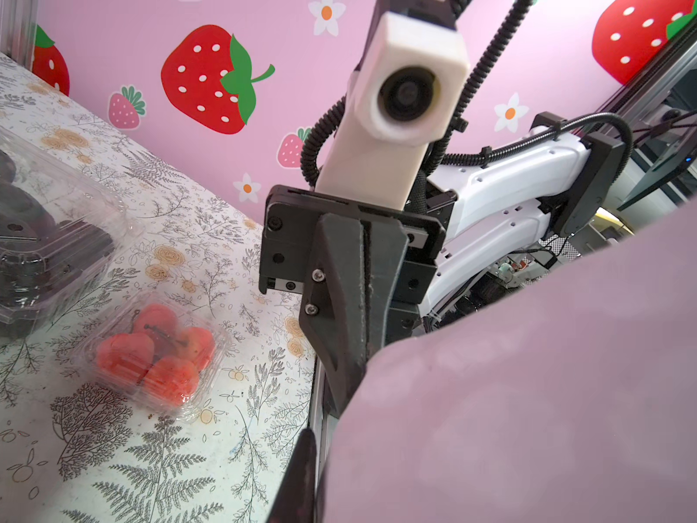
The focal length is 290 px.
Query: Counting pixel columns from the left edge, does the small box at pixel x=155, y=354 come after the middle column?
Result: no
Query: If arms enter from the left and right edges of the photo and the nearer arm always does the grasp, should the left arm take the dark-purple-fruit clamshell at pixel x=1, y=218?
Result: yes
